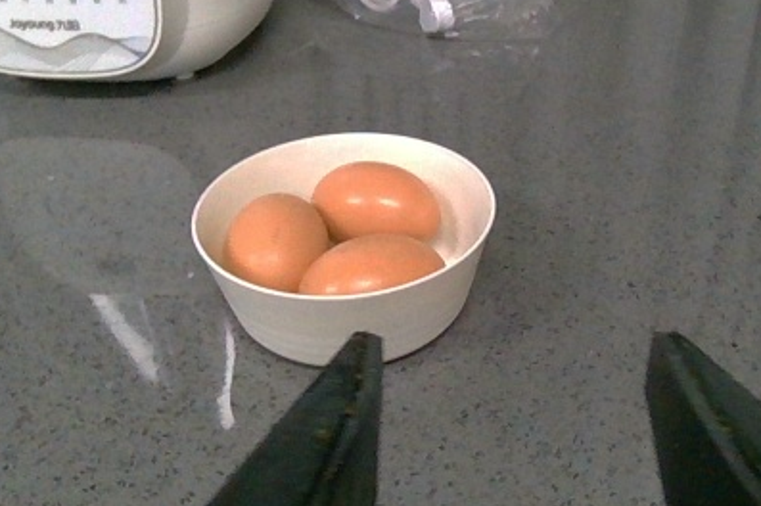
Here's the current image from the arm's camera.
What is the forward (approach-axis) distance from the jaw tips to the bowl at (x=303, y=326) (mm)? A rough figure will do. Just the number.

127

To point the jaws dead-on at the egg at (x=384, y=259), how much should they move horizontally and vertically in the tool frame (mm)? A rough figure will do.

28 left, then 92 down

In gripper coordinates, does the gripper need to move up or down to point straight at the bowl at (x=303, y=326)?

down

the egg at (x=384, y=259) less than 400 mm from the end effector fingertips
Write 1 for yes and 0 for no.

1

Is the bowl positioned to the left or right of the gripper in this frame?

left

